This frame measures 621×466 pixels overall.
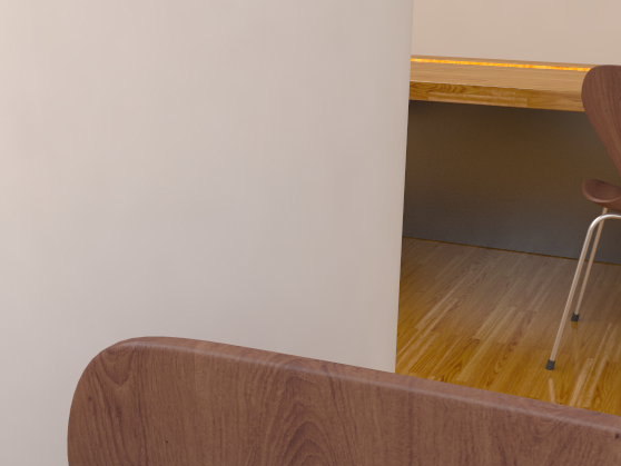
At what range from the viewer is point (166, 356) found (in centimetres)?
48

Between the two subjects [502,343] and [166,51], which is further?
[502,343]

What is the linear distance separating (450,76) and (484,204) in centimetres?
74

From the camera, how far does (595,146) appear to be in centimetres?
305

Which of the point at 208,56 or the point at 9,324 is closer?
the point at 208,56

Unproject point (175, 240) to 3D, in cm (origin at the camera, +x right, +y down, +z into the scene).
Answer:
(-9, 1, 64)

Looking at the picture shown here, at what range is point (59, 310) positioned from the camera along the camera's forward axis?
0.65 metres

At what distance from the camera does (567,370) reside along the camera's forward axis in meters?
2.26

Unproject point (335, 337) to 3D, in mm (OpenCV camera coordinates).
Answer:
(18, 77, 726)

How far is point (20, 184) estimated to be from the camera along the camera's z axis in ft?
2.08

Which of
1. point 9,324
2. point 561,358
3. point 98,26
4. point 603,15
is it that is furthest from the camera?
point 603,15

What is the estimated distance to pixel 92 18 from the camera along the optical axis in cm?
60

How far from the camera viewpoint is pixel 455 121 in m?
3.20

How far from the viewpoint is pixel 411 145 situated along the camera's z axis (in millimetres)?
3275

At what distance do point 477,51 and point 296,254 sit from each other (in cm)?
442

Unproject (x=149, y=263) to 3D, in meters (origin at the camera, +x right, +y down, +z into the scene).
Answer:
(-0.11, 0.02, 0.64)

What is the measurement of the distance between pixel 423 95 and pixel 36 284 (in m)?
1.92

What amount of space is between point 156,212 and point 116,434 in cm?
18

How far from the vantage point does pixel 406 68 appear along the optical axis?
767 mm

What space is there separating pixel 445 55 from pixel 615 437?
4.72m

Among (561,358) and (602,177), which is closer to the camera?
(561,358)

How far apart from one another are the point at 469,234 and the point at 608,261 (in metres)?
0.45

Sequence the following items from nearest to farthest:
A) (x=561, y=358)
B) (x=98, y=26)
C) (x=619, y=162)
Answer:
(x=98, y=26) → (x=619, y=162) → (x=561, y=358)
